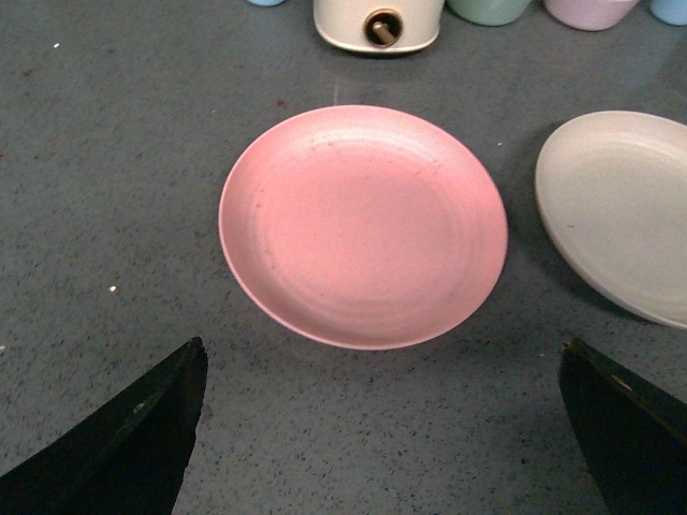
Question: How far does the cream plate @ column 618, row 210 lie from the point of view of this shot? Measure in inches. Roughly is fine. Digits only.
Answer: 15

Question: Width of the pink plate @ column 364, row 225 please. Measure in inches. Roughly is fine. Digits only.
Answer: 9

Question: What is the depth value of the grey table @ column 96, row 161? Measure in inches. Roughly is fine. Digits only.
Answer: 15

